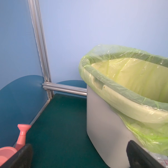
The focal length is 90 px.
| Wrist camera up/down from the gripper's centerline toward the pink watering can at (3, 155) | Down. |
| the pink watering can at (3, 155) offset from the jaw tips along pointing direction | 8.6 centimetres. |
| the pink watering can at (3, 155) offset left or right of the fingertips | 18.9 centimetres to the left. |
